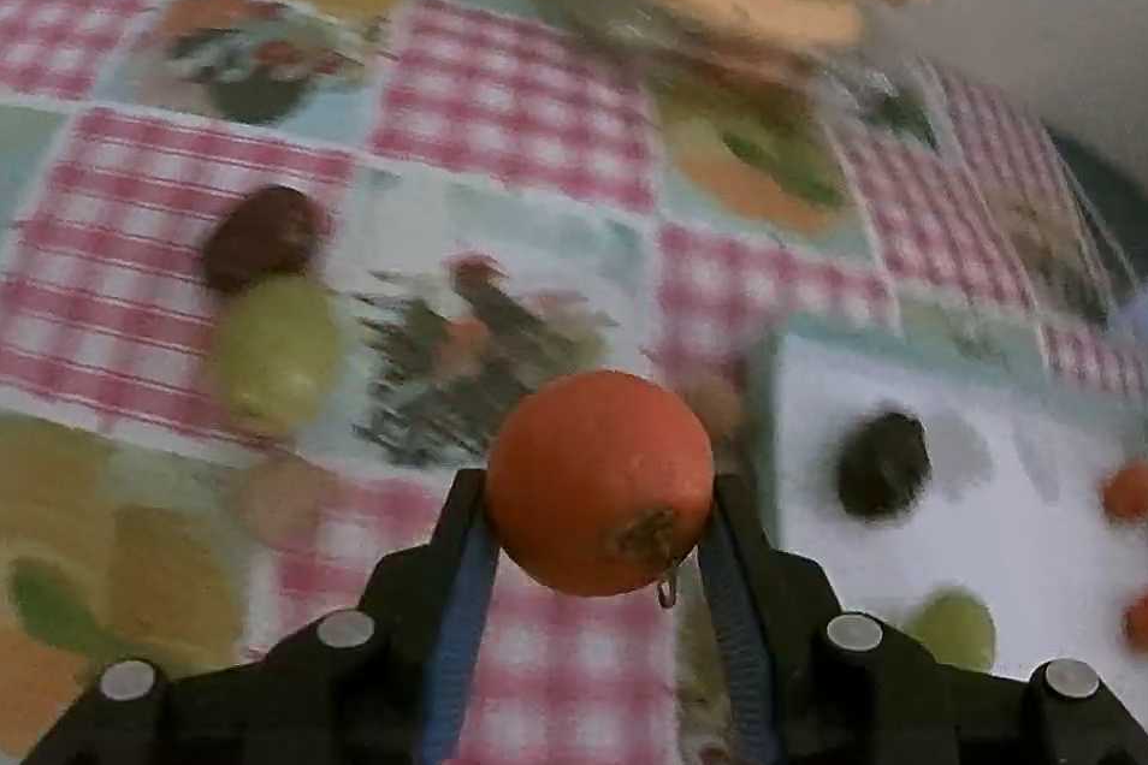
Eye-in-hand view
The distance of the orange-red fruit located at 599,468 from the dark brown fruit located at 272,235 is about 166mm.
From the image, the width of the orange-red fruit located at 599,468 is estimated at 32mm.
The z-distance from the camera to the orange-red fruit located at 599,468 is 98mm.
